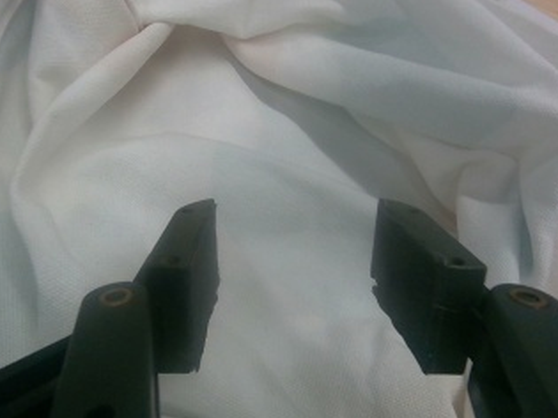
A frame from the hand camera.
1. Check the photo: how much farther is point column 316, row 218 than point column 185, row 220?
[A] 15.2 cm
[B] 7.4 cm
B
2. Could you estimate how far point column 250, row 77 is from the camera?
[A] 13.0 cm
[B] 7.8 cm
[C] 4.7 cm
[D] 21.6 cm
D
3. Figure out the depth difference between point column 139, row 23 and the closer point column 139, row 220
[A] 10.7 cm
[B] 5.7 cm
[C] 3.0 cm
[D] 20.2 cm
C
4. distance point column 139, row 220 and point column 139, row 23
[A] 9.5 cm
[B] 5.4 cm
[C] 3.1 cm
A
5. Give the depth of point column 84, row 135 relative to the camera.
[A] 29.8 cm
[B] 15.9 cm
B
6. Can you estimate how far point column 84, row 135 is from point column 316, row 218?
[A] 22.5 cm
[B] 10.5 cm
B
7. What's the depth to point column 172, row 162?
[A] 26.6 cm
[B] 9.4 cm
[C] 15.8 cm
C
